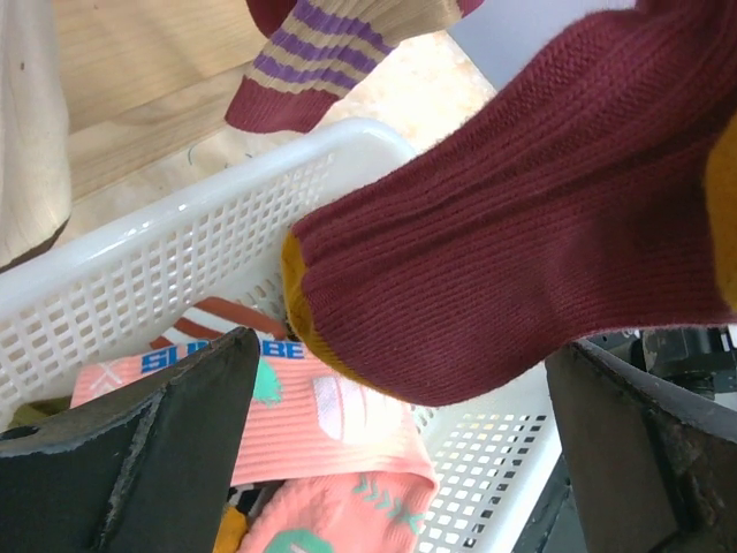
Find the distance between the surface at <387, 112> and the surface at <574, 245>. approx 47.8 centimeters
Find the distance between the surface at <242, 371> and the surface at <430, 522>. approx 23.1 centimeters
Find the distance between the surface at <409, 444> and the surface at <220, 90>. approx 28.7 centimeters
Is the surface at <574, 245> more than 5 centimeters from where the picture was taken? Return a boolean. True
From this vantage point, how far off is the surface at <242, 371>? That's 13.6 centimeters.
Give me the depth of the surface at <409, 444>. Roughly 30.8 centimeters from the viewpoint.
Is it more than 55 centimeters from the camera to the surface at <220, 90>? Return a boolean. False
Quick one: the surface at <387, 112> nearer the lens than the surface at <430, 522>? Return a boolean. False
